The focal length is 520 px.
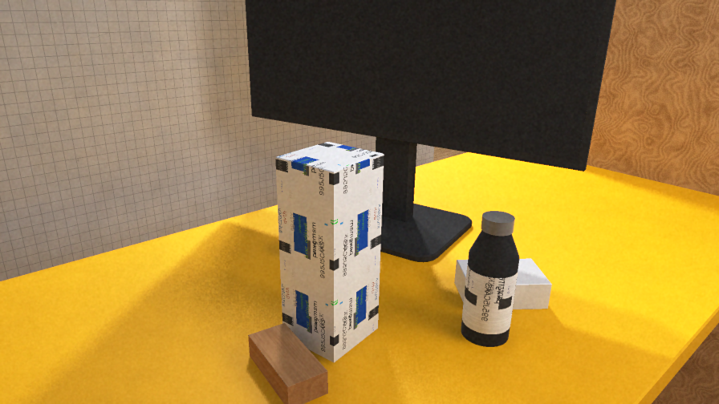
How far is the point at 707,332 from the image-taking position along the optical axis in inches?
22.78

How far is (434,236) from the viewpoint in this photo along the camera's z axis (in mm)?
734

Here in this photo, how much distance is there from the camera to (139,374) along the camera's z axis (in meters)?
0.47

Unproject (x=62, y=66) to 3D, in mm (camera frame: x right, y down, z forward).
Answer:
(-445, -204, 785)

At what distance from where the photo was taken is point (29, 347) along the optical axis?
0.50m

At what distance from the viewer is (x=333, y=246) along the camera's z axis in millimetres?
445

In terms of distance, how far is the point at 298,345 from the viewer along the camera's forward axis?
473 millimetres

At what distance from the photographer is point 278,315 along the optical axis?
1.841 feet

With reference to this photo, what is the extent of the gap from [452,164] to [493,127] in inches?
17.37

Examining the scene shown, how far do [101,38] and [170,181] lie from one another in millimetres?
265

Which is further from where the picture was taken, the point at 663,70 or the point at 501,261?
the point at 663,70

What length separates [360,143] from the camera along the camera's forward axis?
1.25m

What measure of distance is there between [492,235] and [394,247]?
8.98 inches

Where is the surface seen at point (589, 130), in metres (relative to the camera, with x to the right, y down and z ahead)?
(0.262, -0.082, 0.595)

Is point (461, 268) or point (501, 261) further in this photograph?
point (461, 268)

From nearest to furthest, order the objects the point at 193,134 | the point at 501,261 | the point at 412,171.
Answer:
the point at 501,261
the point at 412,171
the point at 193,134

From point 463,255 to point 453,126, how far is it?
17.2cm

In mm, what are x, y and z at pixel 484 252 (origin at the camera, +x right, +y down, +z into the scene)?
(116, 48, 488)

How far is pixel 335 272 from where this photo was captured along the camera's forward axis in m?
0.46

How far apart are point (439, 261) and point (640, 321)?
0.24 meters

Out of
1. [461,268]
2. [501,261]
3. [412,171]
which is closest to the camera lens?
[501,261]

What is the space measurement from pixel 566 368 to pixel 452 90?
356 mm
